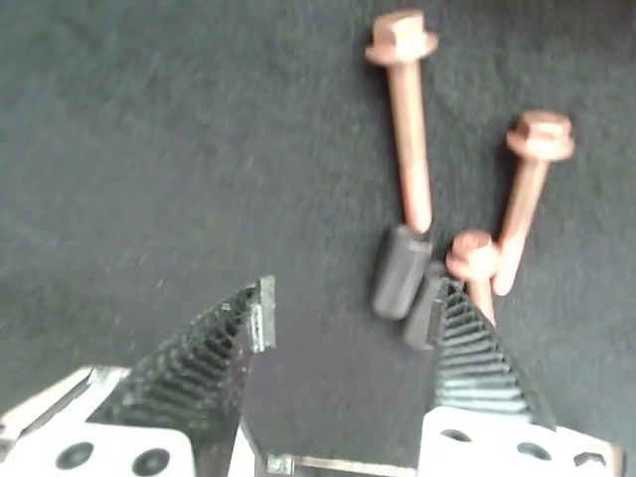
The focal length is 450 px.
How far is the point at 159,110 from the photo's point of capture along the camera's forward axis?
143mm

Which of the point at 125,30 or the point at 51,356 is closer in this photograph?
the point at 125,30

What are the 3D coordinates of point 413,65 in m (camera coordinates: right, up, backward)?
(0.030, 0.048, -0.128)

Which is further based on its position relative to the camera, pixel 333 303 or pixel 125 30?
pixel 333 303

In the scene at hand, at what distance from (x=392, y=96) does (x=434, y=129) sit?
0.067ft

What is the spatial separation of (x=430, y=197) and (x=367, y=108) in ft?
0.125

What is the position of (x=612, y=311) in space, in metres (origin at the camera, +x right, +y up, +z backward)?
(0.121, -0.031, -0.180)

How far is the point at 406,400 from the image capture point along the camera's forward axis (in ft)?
0.656

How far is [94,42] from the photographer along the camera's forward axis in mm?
134

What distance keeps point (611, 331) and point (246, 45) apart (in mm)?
178

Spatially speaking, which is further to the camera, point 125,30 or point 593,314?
point 593,314

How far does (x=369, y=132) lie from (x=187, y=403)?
0.098 metres

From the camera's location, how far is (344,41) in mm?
134

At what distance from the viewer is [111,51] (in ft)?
0.444

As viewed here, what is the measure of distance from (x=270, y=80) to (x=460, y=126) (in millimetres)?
62

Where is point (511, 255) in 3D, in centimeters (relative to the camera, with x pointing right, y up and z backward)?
(7.0, -0.8, -15.7)

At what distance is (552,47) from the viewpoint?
13.5 cm

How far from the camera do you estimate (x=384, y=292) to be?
0.166 metres

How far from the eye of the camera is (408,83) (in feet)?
0.426

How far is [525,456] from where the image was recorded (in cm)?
7.2
